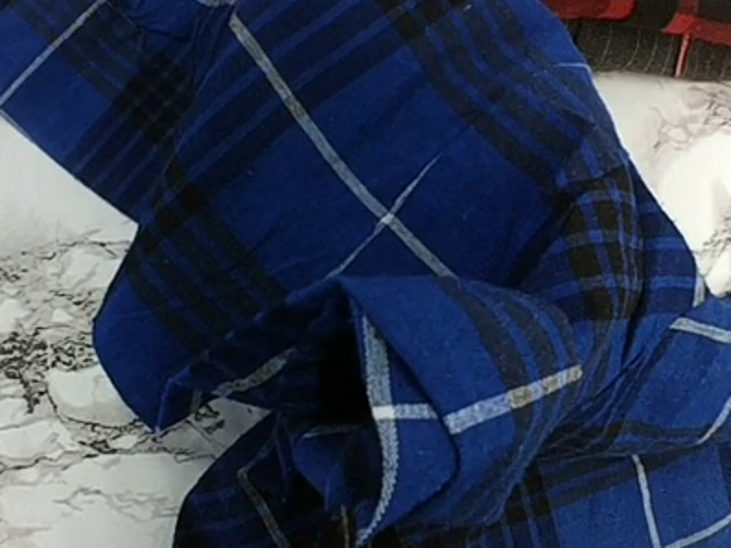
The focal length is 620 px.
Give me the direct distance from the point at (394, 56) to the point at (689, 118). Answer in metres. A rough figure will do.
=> 0.20
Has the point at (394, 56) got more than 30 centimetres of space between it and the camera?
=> No.
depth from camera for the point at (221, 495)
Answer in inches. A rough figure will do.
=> 8
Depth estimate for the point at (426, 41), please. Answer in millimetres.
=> 168
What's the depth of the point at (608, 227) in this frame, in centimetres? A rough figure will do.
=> 16
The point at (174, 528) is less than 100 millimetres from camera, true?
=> No.
